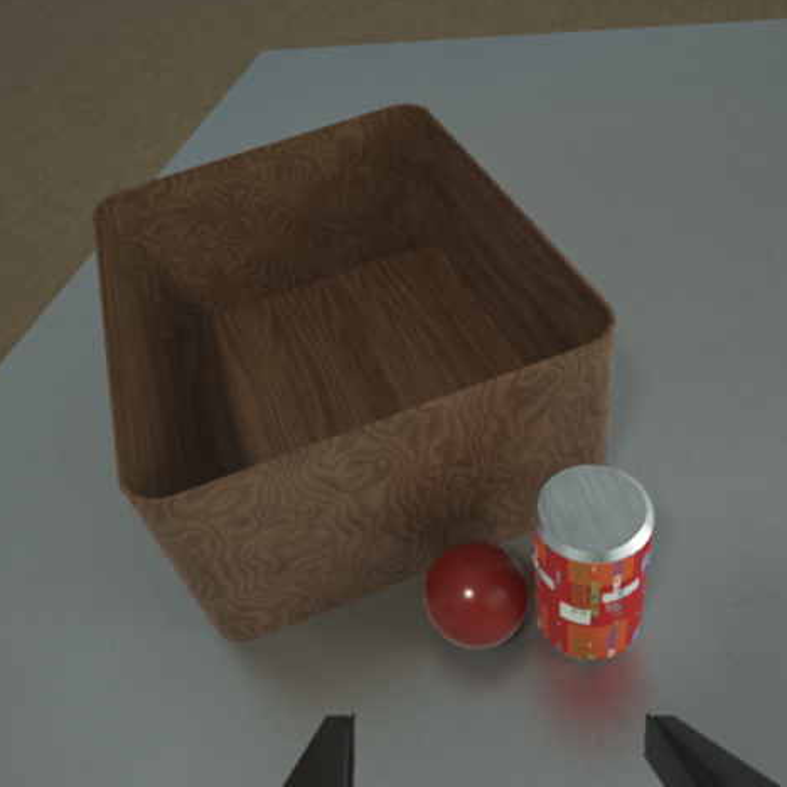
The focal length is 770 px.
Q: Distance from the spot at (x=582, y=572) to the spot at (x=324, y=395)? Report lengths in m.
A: 0.334
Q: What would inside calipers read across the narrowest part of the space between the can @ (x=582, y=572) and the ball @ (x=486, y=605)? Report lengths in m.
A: 0.004
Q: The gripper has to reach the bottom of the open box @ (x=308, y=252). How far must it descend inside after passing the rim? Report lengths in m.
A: 0.160
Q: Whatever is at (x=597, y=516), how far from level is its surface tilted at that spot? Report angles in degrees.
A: 0
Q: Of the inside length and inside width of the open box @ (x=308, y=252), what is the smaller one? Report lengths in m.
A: 0.305
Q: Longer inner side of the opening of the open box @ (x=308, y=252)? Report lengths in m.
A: 0.368
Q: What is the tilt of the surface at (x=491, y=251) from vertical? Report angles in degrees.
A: 0
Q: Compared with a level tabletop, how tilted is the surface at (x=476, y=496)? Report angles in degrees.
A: 90
